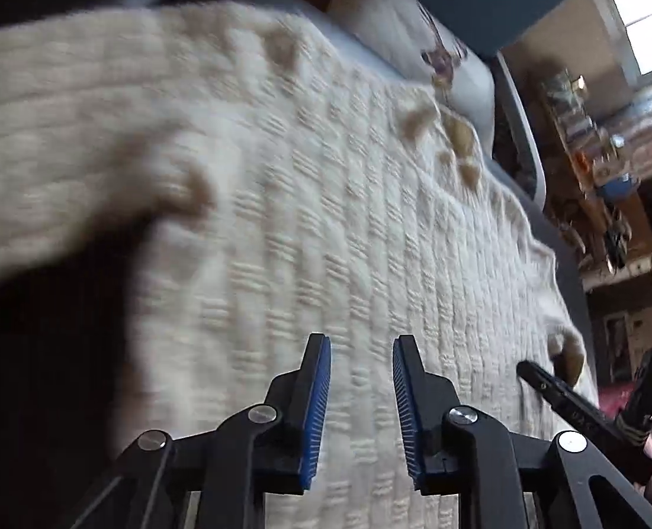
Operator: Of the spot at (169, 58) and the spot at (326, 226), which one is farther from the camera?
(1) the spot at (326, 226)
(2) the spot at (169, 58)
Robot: (1)
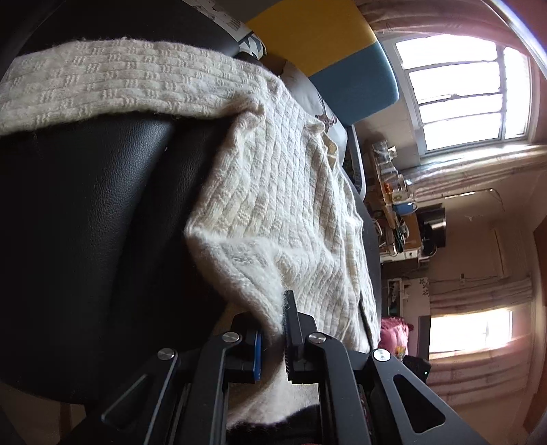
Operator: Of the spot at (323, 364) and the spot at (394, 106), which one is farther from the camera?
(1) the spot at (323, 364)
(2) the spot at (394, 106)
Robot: (2)
